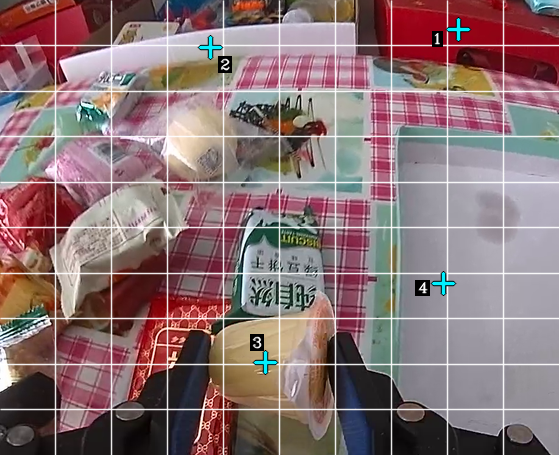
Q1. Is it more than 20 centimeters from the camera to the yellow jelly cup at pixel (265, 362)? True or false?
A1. false

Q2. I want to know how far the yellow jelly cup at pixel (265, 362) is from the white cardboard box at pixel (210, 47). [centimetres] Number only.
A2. 39.9

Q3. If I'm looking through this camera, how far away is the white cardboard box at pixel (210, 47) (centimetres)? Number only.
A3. 40.2

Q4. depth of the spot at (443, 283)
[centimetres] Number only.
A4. 19.6

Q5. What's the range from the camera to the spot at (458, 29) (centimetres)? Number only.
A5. 38.0

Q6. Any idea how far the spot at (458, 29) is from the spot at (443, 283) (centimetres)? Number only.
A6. 35.5

